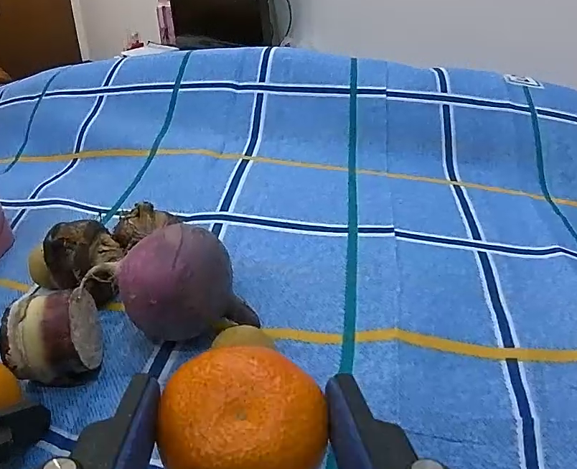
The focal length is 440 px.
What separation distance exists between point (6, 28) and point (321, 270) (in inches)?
177.34

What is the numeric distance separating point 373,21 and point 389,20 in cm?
6.9

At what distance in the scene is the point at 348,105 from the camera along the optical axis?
0.343 metres

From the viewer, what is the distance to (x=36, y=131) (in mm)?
375

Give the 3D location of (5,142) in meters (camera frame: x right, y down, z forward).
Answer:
(-0.292, -0.103, 0.386)

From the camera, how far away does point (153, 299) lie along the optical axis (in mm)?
164

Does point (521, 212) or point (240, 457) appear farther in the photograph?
point (521, 212)

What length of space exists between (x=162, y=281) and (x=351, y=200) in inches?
5.95

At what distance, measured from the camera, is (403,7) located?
129.4 cm

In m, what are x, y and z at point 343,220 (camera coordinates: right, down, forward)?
(0.033, -0.008, 0.260)

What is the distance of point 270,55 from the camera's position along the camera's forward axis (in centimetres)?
37.3

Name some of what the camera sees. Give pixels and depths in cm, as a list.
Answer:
- large orange (242, 427): 9.6 cm
- black TV (217, 0): 178.4 cm

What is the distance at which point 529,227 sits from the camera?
25.6 centimetres

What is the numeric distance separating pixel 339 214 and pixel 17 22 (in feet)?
14.703

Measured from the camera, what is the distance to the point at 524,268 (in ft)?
0.724

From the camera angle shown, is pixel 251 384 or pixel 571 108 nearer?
pixel 251 384

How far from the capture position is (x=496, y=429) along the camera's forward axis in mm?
145

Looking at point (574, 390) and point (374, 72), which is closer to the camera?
point (574, 390)
